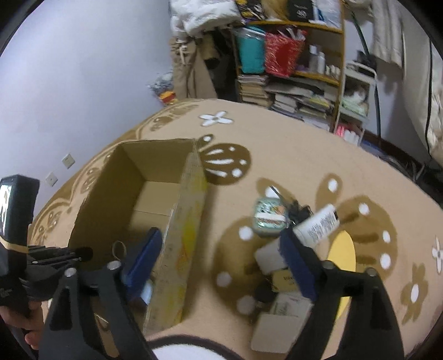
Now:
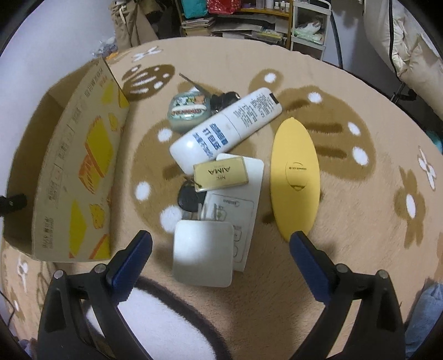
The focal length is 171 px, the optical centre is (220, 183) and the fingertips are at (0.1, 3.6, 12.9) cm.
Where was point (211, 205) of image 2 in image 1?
[280, 301]
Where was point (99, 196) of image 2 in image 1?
[183, 279]
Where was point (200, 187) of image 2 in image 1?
[276, 289]
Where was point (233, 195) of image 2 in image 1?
[297, 295]
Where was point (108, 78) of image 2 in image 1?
[199, 166]
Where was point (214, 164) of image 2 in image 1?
[288, 273]
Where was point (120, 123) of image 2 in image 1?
[201, 207]
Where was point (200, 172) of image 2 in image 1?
[277, 277]
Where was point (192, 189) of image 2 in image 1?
[268, 288]
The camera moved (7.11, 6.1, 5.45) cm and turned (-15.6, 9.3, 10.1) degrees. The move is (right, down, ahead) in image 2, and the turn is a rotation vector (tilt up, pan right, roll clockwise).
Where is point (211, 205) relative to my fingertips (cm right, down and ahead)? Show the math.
Match in image 1: (280, 301)
Lens distortion: too large to triangulate
Estimated depth ~ 14.8 cm
Right of the camera = (x - centre x) * depth / focal length = (211 - 220) * 14.8 / 171 = -0.8 cm
Down from the camera = (y - centre y) * depth / focal length = (205 - 183) * 14.8 / 171 = 1.9 cm
From the fingertips = (right, down, depth) - fingertips = (-0.8, 1.9, 14.8) - (0.1, 3.6, 12.9) = (-0.9, -1.7, 1.9) cm
Would closing now pinch that exact spot? no
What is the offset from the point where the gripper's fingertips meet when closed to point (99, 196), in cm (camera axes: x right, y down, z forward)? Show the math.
Match in image 1: (183, 279)
Lens distortion: too large to triangulate
Estimated depth ~ 15.2 cm
Right of the camera ~ -13.3 cm
Down from the camera ~ 1.4 cm
From the fingertips = (right, down, depth) - fingertips = (-13.3, 1.4, 15.2) - (0.1, 3.6, 12.9) = (-13.4, -2.2, 2.3) cm
Would closing now pinch that exact spot? no
